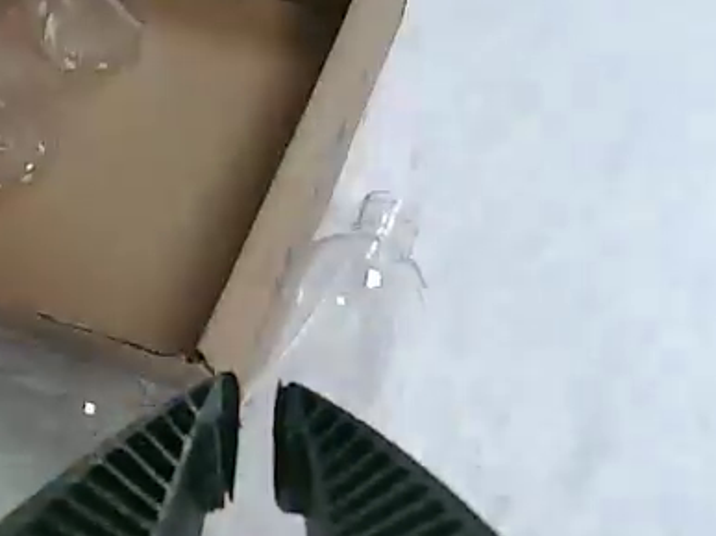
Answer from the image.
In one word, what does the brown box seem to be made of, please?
Cardboard
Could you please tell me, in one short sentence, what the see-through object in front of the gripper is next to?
It is next to the brown box.
What distance is the surface at x=681, y=355 from the camera at? No need to be exact.
Roughly 26 cm.
what's the real distance the surface at x=609, y=464 to the box located at x=311, y=198
No need to be exact.
My estimate is 12 cm.
Are the camera and the box located at x=311, y=198 separated by more than 10 cm?
Yes.
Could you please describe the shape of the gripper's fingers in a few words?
Tapered, with ribbed sides
